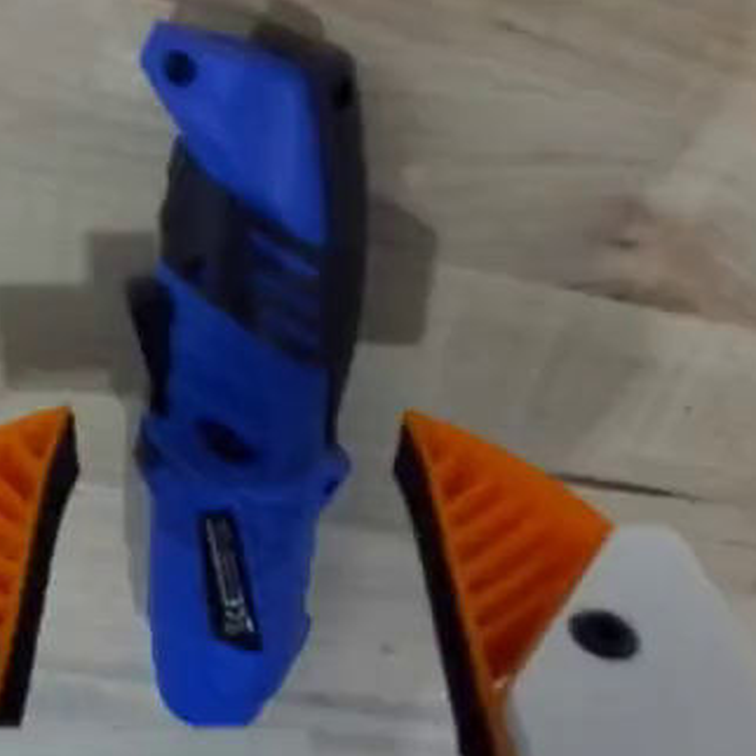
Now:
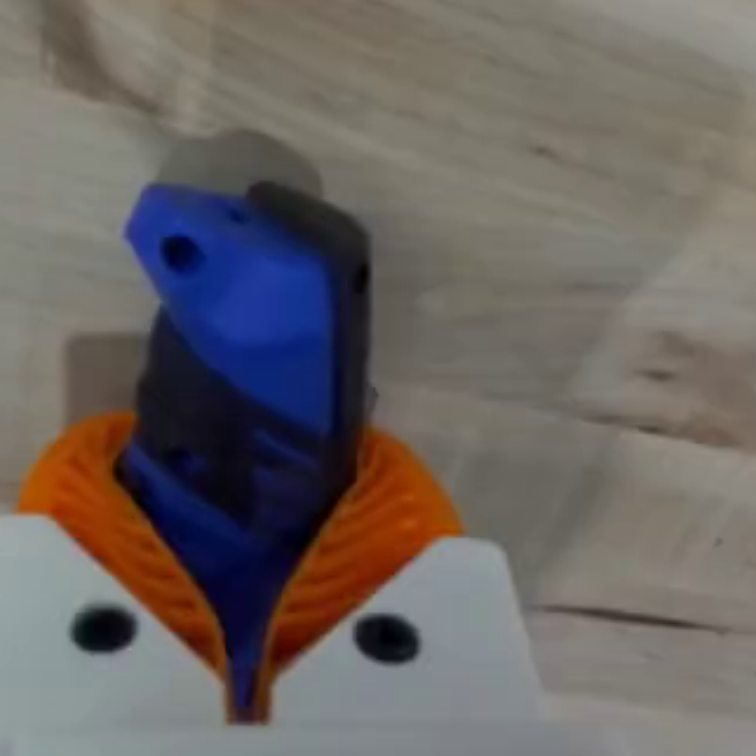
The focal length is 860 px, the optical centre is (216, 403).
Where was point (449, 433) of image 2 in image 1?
[433, 300]
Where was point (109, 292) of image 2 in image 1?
[128, 168]
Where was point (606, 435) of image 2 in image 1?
[577, 302]
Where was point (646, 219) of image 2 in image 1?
[605, 92]
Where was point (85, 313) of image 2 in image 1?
[105, 187]
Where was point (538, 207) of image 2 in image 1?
[505, 82]
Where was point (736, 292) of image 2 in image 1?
[691, 161]
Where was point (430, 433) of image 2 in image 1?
[415, 300]
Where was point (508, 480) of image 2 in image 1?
[488, 346]
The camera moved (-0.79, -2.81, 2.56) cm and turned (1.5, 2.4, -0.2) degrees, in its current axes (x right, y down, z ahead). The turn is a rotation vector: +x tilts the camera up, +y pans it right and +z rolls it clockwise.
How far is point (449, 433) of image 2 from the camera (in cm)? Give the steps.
Same point in image 1: (433, 300)
Lens distortion: small
With the camera's turn undone = (433, 300) rotated by (-1.5, -2.4, 0.2) degrees = (395, 324)
Parallax in y = 324 − 433 = -109 px
Pixels from centre = 324 − 403 = -79 px
Depth = (focal length × move down − pixels from centre × move ahead) / parallax = (860 × (-2.81) − (-79) × 2.56) / (-109) = (-2416.6 − (-202.24)) / (-109) = -2214.36 / (-109) = 20.3 cm
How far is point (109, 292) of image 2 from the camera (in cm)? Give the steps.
Same point in image 1: (128, 168)
Lens distortion: small
With the camera's turn undone = (128, 168) rotated by (-1.5, -2.4, 0.2) degrees = (93, 191)
Parallax in y = 191 − 292 = -101 px
Pixels from centre = 191 − 403 = -212 px
Depth = (focal length × move down − pixels from centre × move ahead) / parallax = (860 × (-2.81) − (-212) × 2.56) / (-101) = (-2416.6 − (-542.72)) / (-101) = -1873.88 / (-101) = 18.6 cm
